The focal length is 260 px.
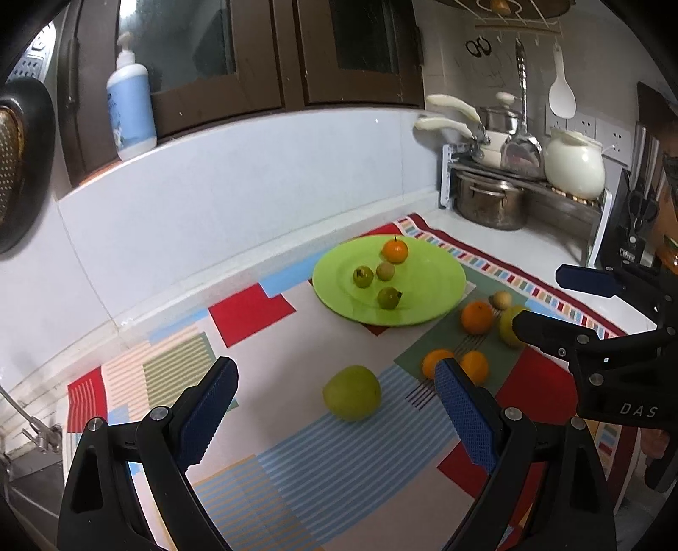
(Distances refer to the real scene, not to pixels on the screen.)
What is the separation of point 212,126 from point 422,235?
421 mm

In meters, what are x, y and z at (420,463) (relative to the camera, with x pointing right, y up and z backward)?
(0.071, -0.147, -0.173)

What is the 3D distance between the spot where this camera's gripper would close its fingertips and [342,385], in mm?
82

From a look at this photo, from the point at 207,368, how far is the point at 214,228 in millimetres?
188

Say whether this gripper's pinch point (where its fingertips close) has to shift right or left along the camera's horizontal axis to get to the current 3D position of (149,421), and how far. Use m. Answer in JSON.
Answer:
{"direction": "left", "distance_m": 0.060}

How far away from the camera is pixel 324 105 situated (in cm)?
39.7

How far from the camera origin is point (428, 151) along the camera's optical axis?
0.523 meters

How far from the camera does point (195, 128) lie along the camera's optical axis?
0.293 meters

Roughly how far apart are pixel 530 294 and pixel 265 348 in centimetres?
38.7

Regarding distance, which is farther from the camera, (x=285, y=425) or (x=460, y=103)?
(x=460, y=103)

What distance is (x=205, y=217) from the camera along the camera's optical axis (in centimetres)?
31.4

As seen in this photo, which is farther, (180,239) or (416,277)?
(416,277)

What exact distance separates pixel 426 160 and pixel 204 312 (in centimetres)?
55.7

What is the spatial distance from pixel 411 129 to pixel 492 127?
0.188 m

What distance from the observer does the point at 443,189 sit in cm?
56.0

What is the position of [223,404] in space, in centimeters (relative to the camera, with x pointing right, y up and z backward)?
(-4.5, -4.7, -9.0)

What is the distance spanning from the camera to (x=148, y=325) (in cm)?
30.2

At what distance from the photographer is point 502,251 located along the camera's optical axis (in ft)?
1.392

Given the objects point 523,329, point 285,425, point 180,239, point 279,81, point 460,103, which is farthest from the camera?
point 460,103

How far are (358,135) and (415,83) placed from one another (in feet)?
1.020

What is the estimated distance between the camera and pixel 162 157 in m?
0.239

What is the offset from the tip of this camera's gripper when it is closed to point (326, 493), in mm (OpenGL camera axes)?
(-7, -131, -31)

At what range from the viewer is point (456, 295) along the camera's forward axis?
0.313 m

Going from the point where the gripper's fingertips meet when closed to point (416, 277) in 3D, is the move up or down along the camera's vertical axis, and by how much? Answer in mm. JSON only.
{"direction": "up", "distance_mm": 49}

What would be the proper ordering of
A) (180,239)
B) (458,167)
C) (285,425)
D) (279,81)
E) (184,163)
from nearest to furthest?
(285,425) < (184,163) < (180,239) < (279,81) < (458,167)

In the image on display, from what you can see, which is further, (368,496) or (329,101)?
(329,101)

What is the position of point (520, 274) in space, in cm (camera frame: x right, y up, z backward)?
(31.2, 2.2, -36.2)
